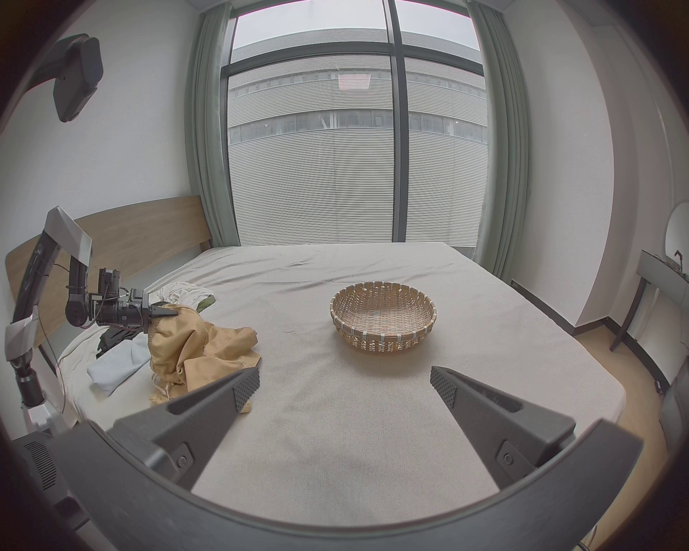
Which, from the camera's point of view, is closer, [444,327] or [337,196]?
[444,327]

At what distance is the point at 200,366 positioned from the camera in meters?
0.28

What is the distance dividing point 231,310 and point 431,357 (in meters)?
0.64

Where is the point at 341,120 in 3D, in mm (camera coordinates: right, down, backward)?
(-22, -1179, -1166)

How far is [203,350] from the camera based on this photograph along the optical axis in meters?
0.35

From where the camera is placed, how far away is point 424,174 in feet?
3.94

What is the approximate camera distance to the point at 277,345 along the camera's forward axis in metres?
0.46

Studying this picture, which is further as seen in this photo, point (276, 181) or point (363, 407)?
point (276, 181)

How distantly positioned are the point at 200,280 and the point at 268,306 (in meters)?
0.54

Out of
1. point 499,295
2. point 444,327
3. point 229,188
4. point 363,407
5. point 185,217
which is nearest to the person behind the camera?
point 363,407

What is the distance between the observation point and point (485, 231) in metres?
1.22

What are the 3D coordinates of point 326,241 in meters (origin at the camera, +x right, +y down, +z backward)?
(-0.143, -0.286, -1.521)

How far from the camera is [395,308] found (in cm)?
57.4

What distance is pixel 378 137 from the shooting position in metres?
1.22

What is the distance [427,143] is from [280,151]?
112.1 cm

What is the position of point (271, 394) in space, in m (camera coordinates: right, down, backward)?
(-0.147, 0.241, -0.324)

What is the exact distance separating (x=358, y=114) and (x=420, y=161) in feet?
1.96

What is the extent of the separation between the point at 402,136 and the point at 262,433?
1615 mm

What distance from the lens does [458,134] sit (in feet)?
3.44

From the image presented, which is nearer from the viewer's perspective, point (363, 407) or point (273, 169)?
point (363, 407)

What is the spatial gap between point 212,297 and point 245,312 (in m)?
0.22

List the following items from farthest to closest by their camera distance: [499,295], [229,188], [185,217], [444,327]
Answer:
[229,188]
[185,217]
[499,295]
[444,327]

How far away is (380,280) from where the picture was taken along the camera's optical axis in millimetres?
775
